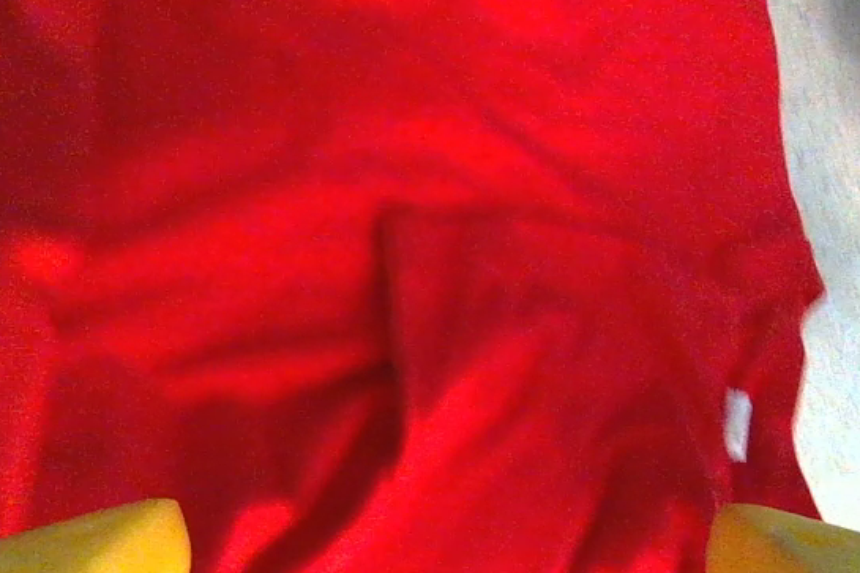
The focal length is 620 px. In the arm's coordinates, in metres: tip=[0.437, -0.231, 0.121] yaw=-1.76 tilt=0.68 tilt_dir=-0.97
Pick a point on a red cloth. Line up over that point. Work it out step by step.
Red cloth: pixel (379, 248)
Going straight down, the gripper lands at: (284, 427)
Offset right in the picture ≈ 0.030 m
Offset up in the picture ≈ 0.053 m
Picture right, in the arm's axes = (cos(yaw), sin(yaw)) = (cos(-1.76), sin(-1.76)) = (-0.188, -0.982)
Picture up, in the arm's axes = (-sin(yaw), cos(yaw)) = (0.982, -0.188)
Move = offset right · picture right + offset up · picture up = 0.030 · (-0.188, -0.982) + 0.053 · (0.982, -0.188) = (0.046, -0.039) m
New position = tip + move = (0.437, -0.231) + (0.046, -0.039) = (0.483, -0.270) m
Length of the move = √(0.046² + (-0.039)²) = 0.060 m
Lined up before moving (within 0.02 m)? 0.060 ≥ 0.02, so no
